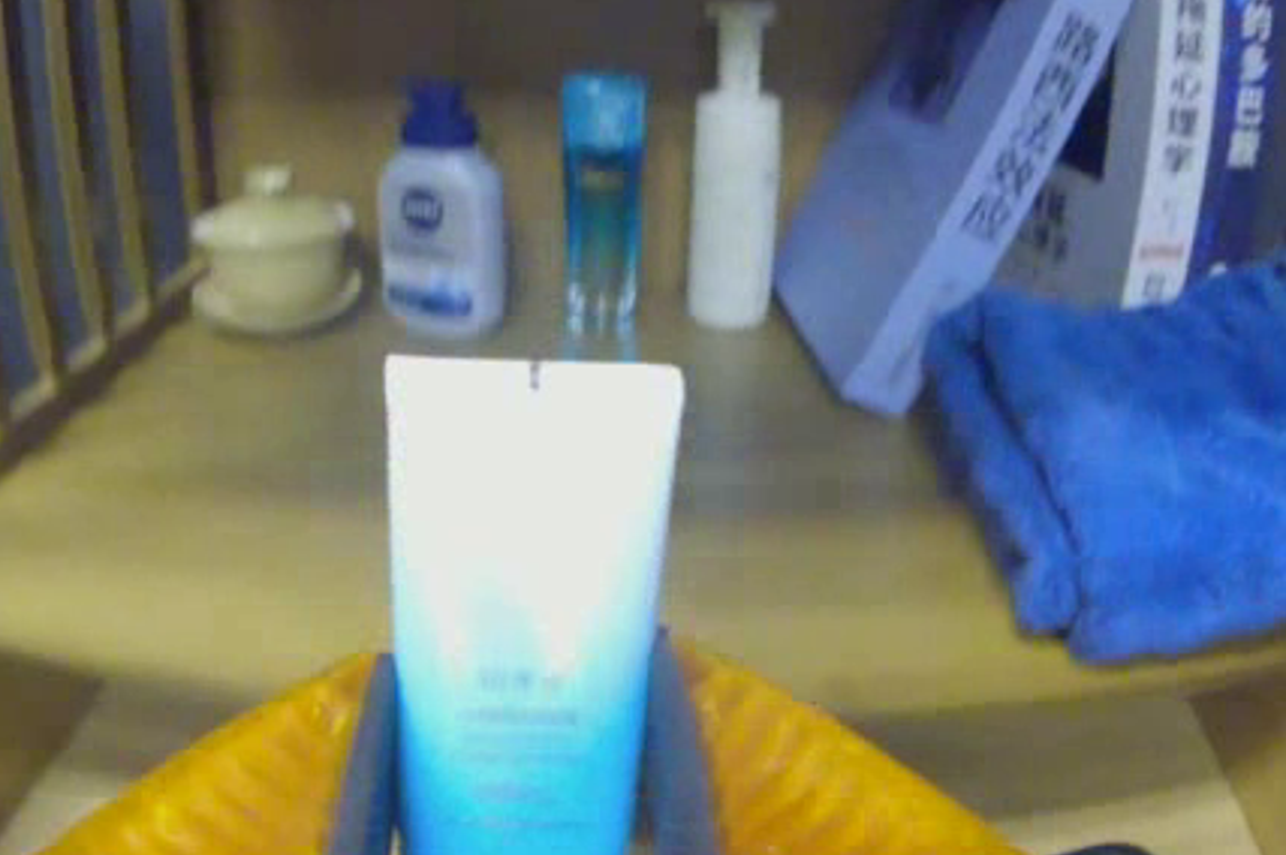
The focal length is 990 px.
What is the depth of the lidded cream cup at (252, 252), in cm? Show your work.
True size: about 8.3 cm
Edges: (194, 252), (359, 252)
Apparent size = 359 - 194 = 165 px
Distance from the camera = focal length * true size / apparent size = 990 * 8.3 / 165 = 49.8 cm
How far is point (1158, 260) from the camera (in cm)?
35.3
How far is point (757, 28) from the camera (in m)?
0.44
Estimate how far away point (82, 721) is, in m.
0.35
